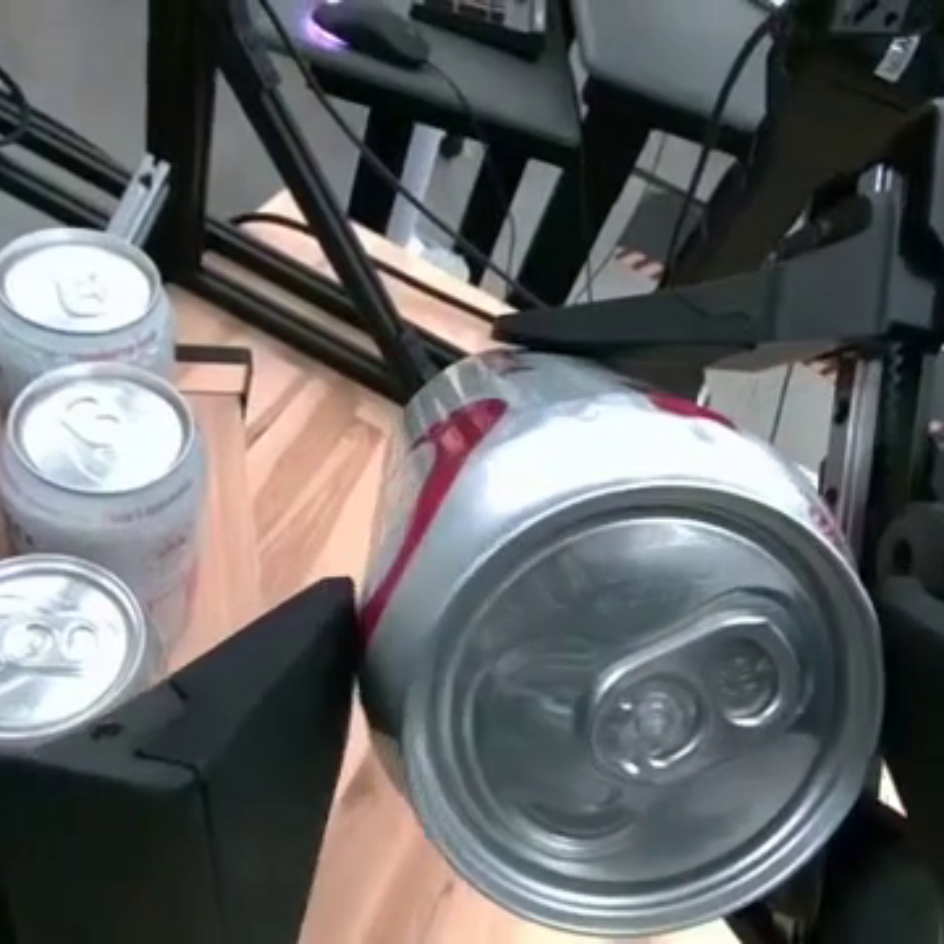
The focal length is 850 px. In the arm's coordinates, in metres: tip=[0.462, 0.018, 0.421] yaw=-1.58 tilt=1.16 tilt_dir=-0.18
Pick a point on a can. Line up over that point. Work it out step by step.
Can: at (625, 677)
Going straight down, the gripper lands at: (620, 620)
Gap right in the image ≈ -0.004 m
Gap up in the image ≈ -0.012 m
Image right, in the arm's axes = (cos(yaw), sin(yaw)) = (cos(-1.58), sin(-1.58)) = (-0.009, -1.000)
Image up, in the arm's axes = (-sin(yaw), cos(yaw)) = (1.000, -0.009)
Move = gap right × image right + gap up × image up = -0.004 × (-0.009, -1.000) + (-0.012) × (1.000, -0.009) = (-0.012, 0.004) m
New position = tip + move = (0.462, 0.018) + (-0.012, 0.004) = (0.450, 0.022) m
Length of the move = √((-0.012)² + 0.004²) = 0.013 m
Lined up already (within 0.02 m)? 0.013 < 0.02, so yes
